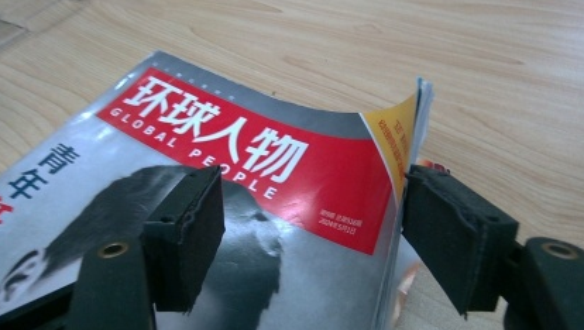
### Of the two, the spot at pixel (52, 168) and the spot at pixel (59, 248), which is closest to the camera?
spot at pixel (59, 248)

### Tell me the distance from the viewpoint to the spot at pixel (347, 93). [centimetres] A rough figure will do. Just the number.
19

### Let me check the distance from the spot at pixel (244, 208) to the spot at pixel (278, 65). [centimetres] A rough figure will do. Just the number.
11

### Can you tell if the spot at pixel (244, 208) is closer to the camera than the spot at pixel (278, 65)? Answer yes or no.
yes

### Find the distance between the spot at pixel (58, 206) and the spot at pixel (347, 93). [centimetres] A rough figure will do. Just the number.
18

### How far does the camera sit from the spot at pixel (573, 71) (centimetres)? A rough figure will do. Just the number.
19

